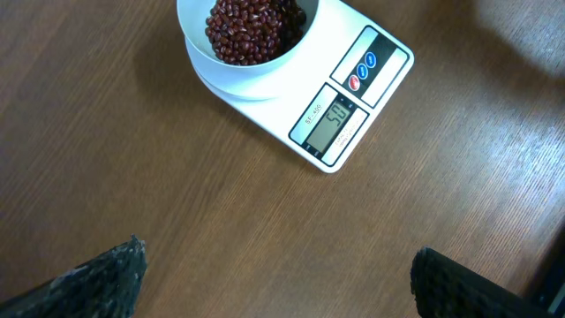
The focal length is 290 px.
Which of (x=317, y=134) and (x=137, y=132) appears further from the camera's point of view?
(x=137, y=132)

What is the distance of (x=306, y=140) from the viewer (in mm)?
289

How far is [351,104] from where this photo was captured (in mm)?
290

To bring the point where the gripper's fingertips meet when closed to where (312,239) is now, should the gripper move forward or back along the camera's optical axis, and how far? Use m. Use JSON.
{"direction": "forward", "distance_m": 0.204}

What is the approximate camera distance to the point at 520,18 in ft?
0.99

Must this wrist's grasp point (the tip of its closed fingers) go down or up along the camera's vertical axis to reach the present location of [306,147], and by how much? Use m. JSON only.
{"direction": "up", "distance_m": 0.046}

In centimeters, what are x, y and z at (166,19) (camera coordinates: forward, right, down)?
(33.3, -13.7, -16.4)

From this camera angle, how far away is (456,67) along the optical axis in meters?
0.30

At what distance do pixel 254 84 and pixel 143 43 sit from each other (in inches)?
6.29

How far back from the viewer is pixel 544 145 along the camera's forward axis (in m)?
0.29

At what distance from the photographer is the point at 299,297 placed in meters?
0.30

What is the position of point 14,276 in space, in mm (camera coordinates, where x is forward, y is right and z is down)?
(321, -303, 131)

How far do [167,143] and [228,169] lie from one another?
0.249 feet

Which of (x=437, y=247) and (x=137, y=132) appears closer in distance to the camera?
(x=437, y=247)

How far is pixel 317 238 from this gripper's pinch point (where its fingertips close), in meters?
0.21

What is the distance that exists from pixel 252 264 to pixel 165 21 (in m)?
0.29

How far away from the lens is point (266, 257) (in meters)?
0.30

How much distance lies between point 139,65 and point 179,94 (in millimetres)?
60

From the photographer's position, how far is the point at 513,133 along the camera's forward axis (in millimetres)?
293

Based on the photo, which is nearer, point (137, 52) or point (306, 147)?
point (306, 147)

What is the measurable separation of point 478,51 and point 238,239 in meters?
0.33

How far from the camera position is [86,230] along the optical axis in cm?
31.9

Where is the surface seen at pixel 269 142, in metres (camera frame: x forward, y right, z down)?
(0.312, -0.015, -0.019)

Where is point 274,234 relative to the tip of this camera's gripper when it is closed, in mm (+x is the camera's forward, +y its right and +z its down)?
(208, -8, 45)

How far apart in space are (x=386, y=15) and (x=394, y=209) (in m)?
0.21
